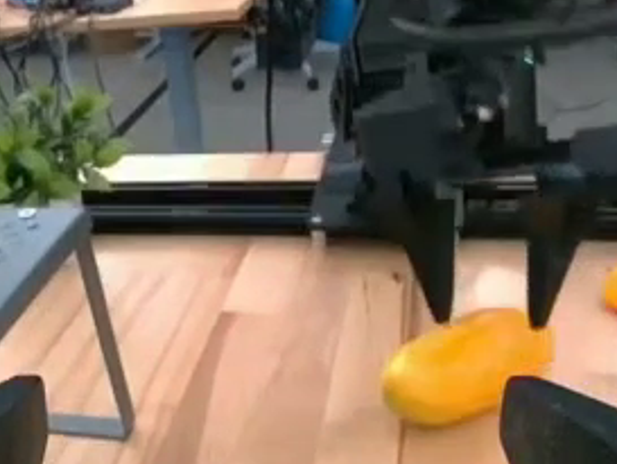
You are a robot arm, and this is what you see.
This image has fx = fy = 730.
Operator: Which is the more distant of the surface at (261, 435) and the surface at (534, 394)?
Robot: the surface at (261, 435)
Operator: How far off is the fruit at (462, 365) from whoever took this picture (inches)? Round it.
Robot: approx. 16 inches
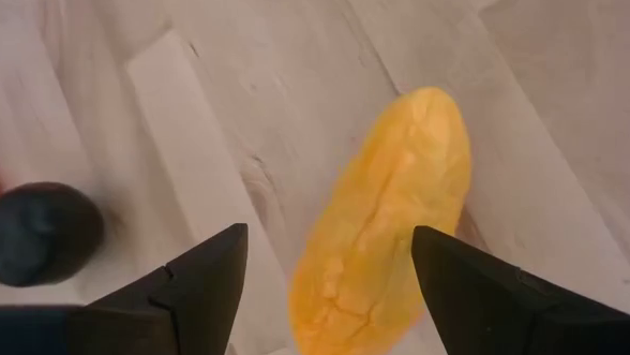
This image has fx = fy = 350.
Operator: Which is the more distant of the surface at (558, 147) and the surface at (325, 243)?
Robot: the surface at (558, 147)
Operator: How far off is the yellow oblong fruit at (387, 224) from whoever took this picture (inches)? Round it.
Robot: approx. 5 inches
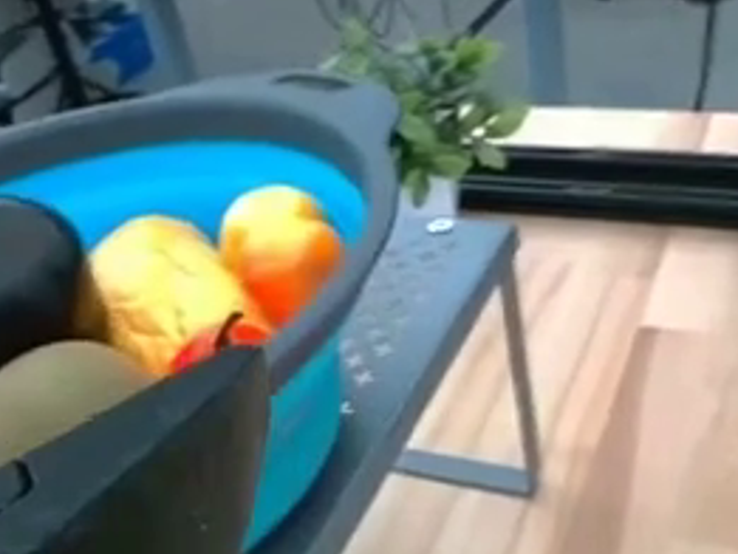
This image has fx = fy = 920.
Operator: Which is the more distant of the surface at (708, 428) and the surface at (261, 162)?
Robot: the surface at (708, 428)
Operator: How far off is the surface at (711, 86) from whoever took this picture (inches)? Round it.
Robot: approx. 105 inches
